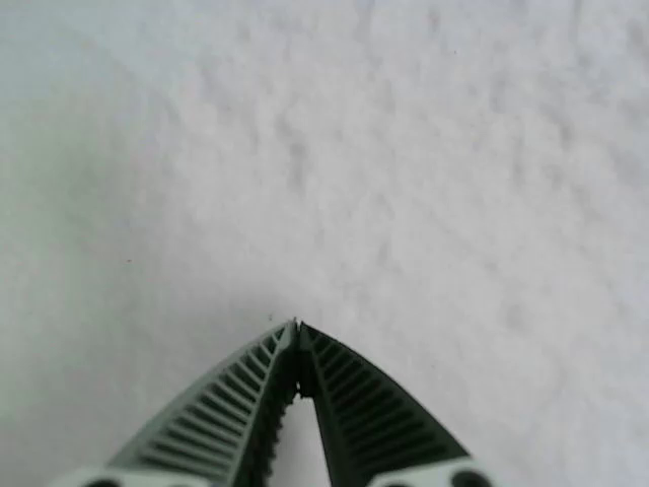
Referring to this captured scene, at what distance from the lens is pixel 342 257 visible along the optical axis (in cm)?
13.3

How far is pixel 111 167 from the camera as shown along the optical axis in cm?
14.7

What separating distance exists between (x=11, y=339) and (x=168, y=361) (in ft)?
0.170

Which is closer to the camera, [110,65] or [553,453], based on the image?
[553,453]

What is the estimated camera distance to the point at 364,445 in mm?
85

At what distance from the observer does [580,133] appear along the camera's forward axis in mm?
130

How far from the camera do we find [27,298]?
5.64 inches

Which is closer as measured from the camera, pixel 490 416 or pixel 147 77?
pixel 490 416

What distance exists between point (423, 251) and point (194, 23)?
105 millimetres

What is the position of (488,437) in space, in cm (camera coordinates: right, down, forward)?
(4.3, 5.2, 12.1)

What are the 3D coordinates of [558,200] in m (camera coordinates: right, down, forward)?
(0.065, -0.011, 0.128)

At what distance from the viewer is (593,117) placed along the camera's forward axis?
130 millimetres

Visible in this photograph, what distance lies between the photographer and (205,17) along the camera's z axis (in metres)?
0.152

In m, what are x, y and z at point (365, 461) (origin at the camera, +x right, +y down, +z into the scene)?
(0.007, 0.039, 0.082)

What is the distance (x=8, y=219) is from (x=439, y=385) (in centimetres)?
14.4

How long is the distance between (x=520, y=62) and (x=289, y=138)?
0.235 ft

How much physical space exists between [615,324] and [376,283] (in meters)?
0.063

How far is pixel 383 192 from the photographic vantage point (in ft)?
0.441

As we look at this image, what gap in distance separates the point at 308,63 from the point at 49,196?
3.69 inches

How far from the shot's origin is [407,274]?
5.12 inches
